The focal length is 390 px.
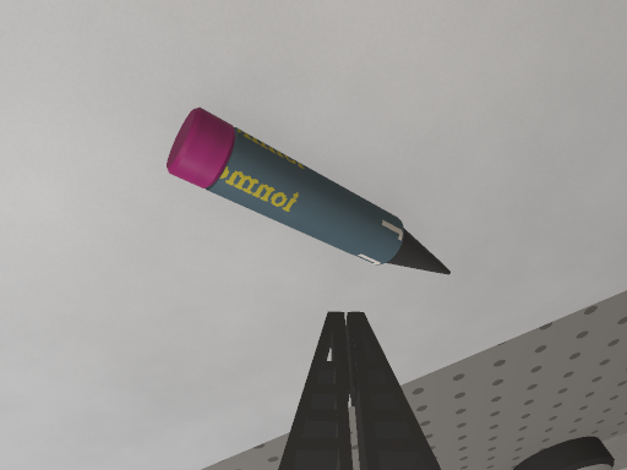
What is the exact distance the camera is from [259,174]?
94 millimetres

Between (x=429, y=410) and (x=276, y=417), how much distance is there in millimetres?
102

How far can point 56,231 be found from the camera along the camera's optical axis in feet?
0.36

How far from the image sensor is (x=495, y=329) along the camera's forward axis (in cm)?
19.7

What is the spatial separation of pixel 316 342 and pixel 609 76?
0.14 metres

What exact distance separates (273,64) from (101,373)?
138 millimetres

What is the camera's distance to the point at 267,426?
213 millimetres

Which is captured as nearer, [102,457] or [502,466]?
[102,457]

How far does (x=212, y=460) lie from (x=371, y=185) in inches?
7.75

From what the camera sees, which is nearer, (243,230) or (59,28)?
(59,28)

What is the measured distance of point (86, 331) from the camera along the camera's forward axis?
13.8cm

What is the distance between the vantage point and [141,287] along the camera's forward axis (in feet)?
0.43

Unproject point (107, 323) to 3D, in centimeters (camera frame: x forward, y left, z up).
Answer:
(13.8, 7.4, -3.2)

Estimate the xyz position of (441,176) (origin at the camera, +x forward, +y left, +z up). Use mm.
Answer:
(127, -42, 19)

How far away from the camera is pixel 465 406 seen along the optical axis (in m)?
0.25

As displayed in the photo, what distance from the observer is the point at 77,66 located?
0.09 meters
